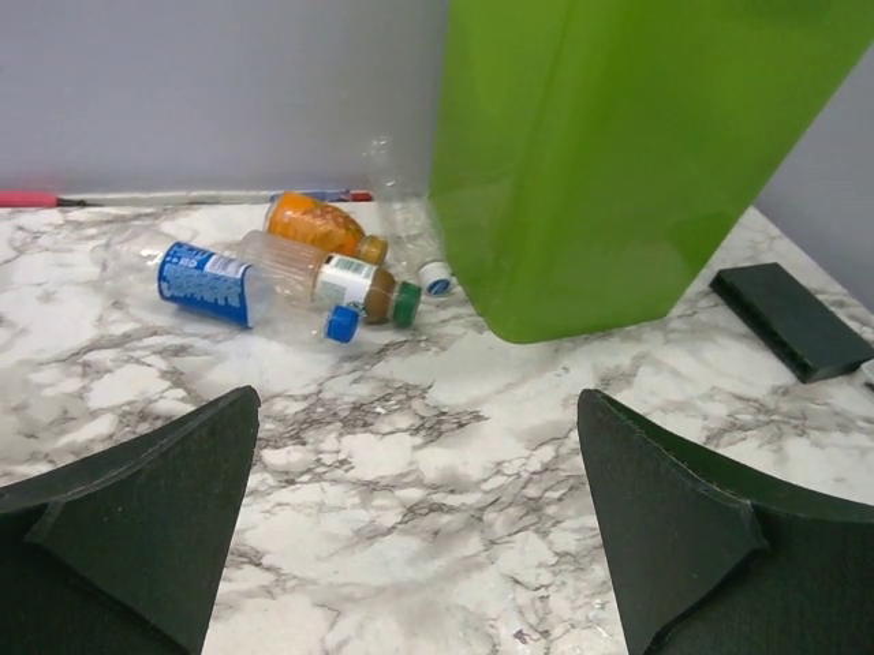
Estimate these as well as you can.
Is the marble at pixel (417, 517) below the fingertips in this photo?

Yes

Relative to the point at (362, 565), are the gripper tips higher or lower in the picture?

Higher

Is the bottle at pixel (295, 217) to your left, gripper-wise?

Yes

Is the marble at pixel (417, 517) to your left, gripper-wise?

Yes

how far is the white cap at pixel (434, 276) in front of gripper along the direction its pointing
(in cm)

Roughly 30.8 centimeters

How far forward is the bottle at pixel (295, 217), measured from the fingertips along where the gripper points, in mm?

Roughly 336 millimeters

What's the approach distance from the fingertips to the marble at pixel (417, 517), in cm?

Roughly 6.6 centimeters

